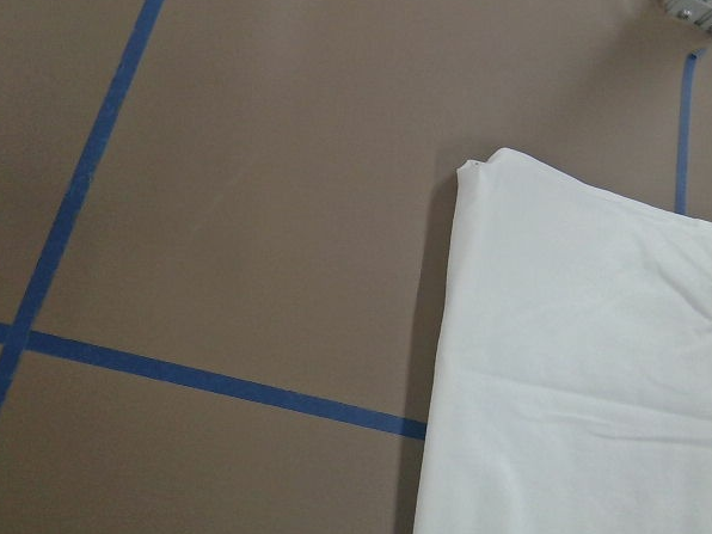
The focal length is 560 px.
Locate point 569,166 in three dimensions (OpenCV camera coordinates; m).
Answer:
(0.153, -0.072, 0.395)

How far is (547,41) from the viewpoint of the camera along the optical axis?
0.41 m

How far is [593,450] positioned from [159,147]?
1.054 ft

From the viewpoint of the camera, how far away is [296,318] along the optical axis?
319 millimetres

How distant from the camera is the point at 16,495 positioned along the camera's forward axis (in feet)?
0.87

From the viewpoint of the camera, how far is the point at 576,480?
33.9 centimetres

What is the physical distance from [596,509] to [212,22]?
38.4 cm

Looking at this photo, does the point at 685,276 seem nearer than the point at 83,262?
No

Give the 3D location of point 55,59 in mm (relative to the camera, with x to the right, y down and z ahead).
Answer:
(-171, -118, 317)

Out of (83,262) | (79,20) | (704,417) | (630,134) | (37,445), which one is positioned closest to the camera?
(37,445)

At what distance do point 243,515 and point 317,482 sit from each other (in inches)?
1.62

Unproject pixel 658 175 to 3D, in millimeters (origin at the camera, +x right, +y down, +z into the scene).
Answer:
(228, -69, 414)

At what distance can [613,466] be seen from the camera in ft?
1.14

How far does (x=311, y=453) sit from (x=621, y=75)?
36.2 centimetres

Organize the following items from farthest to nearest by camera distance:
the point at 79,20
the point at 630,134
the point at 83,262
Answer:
1. the point at 630,134
2. the point at 79,20
3. the point at 83,262

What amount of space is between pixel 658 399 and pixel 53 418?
365 mm

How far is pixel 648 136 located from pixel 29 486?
0.46 meters

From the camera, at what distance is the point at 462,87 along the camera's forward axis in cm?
38.5

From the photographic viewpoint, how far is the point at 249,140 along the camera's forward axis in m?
0.34

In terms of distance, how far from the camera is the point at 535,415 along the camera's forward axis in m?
0.34

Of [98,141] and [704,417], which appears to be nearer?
[98,141]

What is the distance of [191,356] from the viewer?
0.982 ft

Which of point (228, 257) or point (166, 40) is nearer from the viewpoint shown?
point (228, 257)
